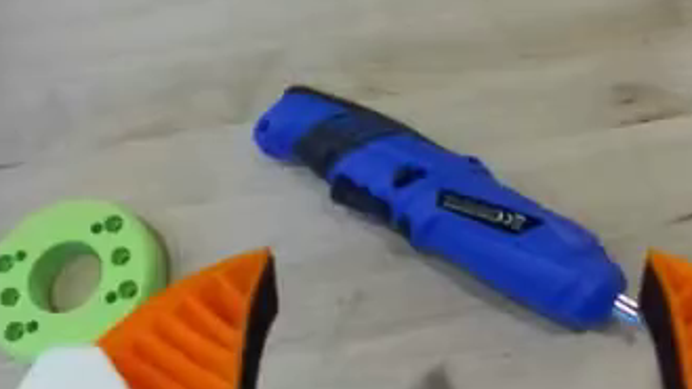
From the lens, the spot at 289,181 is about 43.8 cm away.
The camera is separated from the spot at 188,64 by 45.2 cm.
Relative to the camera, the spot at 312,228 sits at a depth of 43.3 cm.
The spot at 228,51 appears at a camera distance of 45.3 cm.
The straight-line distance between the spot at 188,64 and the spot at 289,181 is 8.8 cm.
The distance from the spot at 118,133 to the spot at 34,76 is 5.6 cm.
